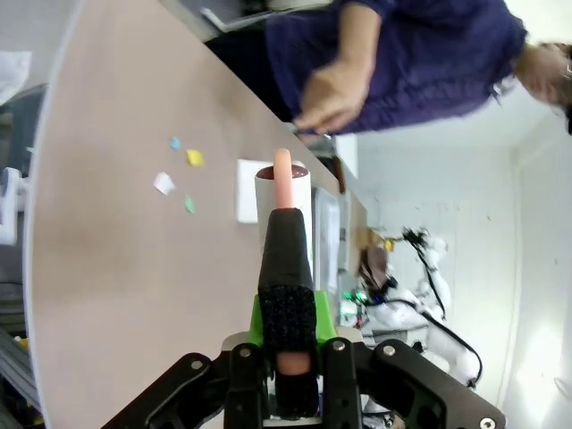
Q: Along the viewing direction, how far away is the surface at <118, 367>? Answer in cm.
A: Around 27.9 centimetres
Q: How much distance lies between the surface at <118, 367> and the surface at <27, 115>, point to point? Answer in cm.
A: Around 60.9 centimetres
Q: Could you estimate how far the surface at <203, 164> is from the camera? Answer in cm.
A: Around 43.2 centimetres
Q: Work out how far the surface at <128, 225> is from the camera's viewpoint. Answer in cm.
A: Around 30.4 centimetres
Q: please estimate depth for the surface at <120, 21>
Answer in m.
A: Around 0.259 metres
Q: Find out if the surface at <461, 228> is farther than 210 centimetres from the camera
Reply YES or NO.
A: YES
